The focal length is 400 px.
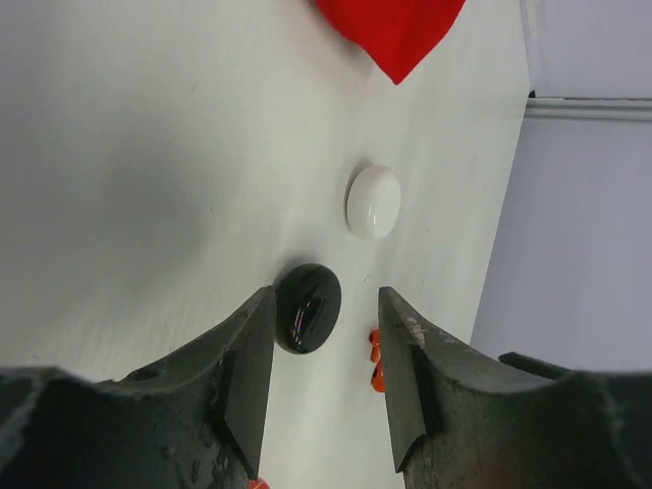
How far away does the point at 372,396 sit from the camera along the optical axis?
0.35 metres

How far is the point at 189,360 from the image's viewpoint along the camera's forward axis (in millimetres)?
83

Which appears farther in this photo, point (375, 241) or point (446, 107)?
point (446, 107)

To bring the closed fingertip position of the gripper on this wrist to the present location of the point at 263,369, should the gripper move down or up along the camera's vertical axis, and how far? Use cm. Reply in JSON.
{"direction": "down", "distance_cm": 1.7}

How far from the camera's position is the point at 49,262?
0.11 metres

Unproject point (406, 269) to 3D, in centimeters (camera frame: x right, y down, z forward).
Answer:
(6.8, 2.4, 36.4)

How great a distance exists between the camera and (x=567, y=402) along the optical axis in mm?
39

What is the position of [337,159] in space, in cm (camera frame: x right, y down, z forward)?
(0.3, -4.8, 22.8)

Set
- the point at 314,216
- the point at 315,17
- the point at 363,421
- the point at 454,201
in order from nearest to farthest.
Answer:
the point at 315,17
the point at 314,216
the point at 363,421
the point at 454,201

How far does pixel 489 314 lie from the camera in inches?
30.69

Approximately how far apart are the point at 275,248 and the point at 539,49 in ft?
2.10

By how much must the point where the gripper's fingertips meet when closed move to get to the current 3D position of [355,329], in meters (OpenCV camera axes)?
(0.019, 0.044, 0.145)

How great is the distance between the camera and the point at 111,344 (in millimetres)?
133

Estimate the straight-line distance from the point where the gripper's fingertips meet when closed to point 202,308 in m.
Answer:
0.05

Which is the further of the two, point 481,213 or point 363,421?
point 481,213

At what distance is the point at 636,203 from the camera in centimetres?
68.2

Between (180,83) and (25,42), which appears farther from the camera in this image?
(180,83)

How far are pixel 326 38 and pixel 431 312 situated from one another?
0.34 meters

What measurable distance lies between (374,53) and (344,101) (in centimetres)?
3.2

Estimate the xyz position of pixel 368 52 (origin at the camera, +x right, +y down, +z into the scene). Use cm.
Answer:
(1.8, -9.4, 19.5)

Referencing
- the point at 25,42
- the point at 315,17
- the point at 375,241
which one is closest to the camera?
the point at 25,42

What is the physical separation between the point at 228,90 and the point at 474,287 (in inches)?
23.09

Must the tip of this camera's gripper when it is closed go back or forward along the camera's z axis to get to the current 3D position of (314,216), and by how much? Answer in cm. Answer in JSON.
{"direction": "forward", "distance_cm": 7.0}

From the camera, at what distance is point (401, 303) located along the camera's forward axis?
127 mm

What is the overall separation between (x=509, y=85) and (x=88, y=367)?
0.63 meters

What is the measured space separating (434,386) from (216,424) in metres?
0.04

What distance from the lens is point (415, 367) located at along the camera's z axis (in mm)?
87
